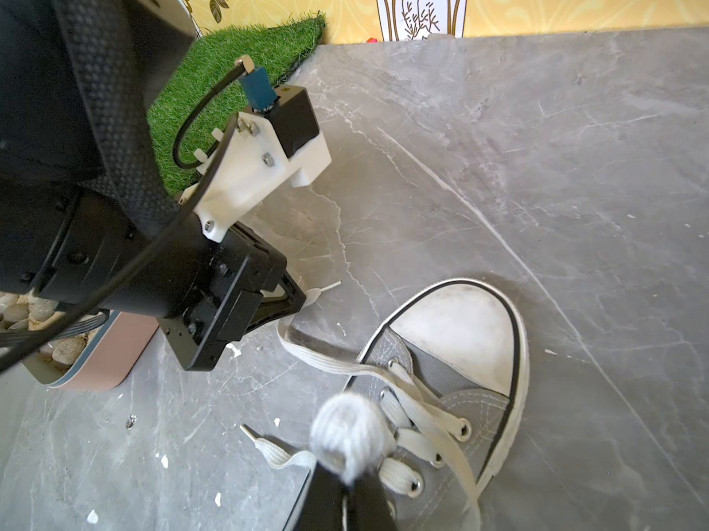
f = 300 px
The spot at pixel (x=395, y=356) is how far from the camera?
A: 5.1 cm B: 9.4 cm C: 17.3 cm
C

How far does the spot at pixel (x=179, y=37) lie from the point of view of this shot?
A: 2.2 cm B: 9.2 cm C: 4.6 cm
B

does the camera sit more than 4.7 cm from the spot at pixel (x=14, y=124)
A: Yes B: No
A

What's the camera's distance to the spot at pixel (x=568, y=32)?
A: 16.5 cm B: 34.2 cm
B

What's the z-distance of the spot at pixel (x=400, y=149) from the camera?
A: 15.5 cm B: 3.7 cm C: 7.6 cm D: 31.4 cm
D

Would the spot at pixel (x=130, y=424) be farther from the viewpoint than the spot at pixel (x=196, y=500)?
A: Yes B: No
A

Measure the straight-line distance from the spot at pixel (x=400, y=149) to the spot at pixel (x=196, y=500).
A: 22.0 cm B: 32.6 cm C: 48.3 cm D: 14.8 cm
B

